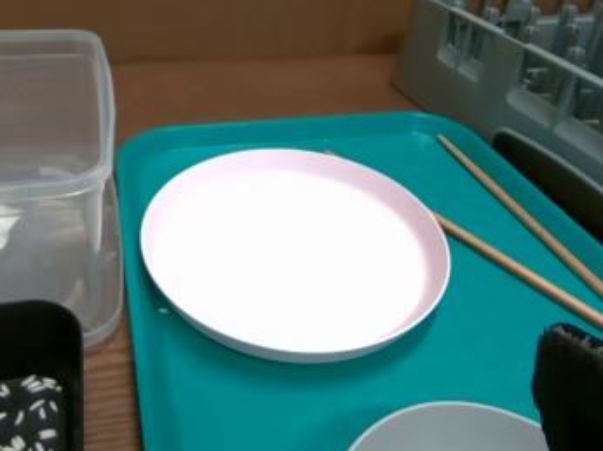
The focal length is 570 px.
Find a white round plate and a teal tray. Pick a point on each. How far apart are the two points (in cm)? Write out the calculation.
White round plate: at (293, 246), depth ~ 36.4 cm
Teal tray: at (232, 404), depth ~ 26.9 cm
Offset in the image plane ~ 6.8 cm
Depth offset = 36.4 - 26.9 = 9.5 cm
Total distance = sqrt(offset in the image plane**2 + depth offset**2) = sqrt(6.8**2 + 9.5**2) = 11.7 cm
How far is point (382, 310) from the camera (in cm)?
32.2
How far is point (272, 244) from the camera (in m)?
0.36
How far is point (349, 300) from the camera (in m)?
0.33
